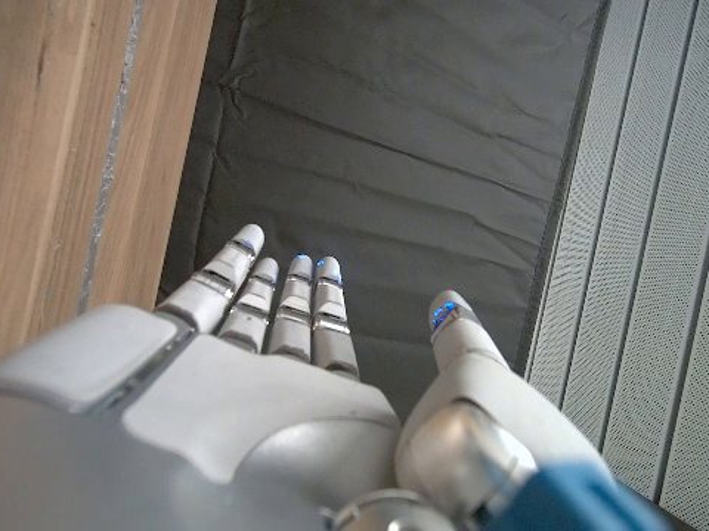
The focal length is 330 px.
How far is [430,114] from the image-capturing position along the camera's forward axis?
732mm

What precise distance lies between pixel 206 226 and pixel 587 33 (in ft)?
3.15

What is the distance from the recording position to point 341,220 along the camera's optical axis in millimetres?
690

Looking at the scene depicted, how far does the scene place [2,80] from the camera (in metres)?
0.21

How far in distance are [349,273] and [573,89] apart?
67.4cm

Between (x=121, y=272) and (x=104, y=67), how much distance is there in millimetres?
238

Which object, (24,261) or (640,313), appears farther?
(640,313)

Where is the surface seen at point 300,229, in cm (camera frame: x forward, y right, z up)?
(67.0, -11.1, 6.7)

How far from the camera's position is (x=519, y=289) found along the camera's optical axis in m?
0.80

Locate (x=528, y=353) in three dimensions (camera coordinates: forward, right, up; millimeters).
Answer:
(811, 418, -198)

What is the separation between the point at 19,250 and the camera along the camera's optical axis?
0.839ft

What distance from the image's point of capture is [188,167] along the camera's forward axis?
618 mm

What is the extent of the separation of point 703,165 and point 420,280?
1.21 m

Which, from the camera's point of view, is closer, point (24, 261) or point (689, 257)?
point (24, 261)

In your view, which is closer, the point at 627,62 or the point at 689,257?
the point at 689,257

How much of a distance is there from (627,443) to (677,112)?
3.823 ft

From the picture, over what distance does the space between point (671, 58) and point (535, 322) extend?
4.398 ft

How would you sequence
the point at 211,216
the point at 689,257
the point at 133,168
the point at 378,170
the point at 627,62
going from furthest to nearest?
the point at 627,62, the point at 689,257, the point at 378,170, the point at 211,216, the point at 133,168

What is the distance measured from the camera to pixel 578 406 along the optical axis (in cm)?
142.5

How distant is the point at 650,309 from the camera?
4.108 ft

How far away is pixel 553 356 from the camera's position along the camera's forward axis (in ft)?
5.24

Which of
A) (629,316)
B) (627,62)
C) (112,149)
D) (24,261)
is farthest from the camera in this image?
(627,62)

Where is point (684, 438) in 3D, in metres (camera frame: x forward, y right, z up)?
(1.080, 1.050, -0.513)
